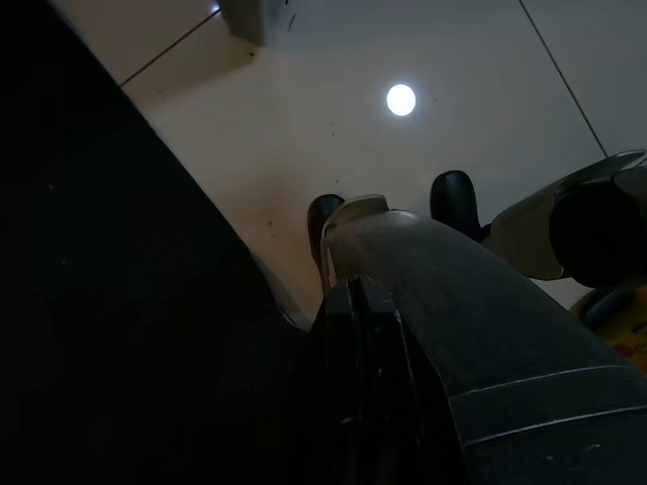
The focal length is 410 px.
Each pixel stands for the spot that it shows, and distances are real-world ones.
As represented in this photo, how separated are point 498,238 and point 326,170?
0.30 meters

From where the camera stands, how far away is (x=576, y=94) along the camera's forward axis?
0.64 meters

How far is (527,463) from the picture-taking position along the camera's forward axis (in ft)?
0.28

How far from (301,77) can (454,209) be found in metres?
0.30

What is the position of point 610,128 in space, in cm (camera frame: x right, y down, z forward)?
(47.3, -19.1, 66.0)

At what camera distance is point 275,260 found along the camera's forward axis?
25.25 inches

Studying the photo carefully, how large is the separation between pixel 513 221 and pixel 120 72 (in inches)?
22.25

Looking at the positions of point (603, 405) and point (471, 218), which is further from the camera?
point (471, 218)

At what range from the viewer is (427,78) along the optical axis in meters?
0.62

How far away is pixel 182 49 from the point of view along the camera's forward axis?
0.58 m

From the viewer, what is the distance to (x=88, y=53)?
0.55m

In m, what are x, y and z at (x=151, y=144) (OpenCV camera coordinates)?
(-0.251, -0.143, 0.579)

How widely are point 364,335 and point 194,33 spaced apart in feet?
2.03

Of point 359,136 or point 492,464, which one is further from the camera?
point 359,136

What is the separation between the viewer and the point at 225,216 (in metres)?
0.62

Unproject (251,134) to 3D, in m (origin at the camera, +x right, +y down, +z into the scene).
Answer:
(-0.110, -0.164, 0.607)

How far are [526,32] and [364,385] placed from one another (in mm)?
734

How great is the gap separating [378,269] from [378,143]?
1.626 feet

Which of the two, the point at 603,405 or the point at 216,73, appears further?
the point at 216,73

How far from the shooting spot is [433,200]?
0.63m

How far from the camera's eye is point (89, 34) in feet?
1.86
